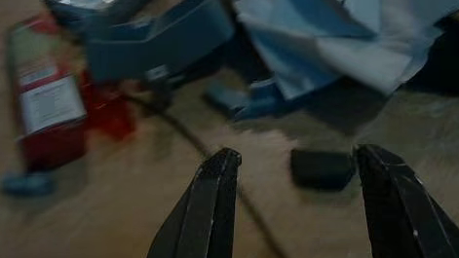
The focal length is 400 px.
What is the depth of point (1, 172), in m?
0.226
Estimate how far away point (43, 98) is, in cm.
22.2
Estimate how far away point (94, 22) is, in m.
0.251
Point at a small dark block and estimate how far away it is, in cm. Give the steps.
Location: (323, 168)
Edge pixels: (321, 190), (324, 151)
Span in pixels = sqrt((324 - 321)^2 + (190 - 151)^2) = 39 px
Real span ≈ 1.9 cm
Distance from the camera = focal length * real span / span in pixels = 400 * 1.9 / 39 = 19.5 cm
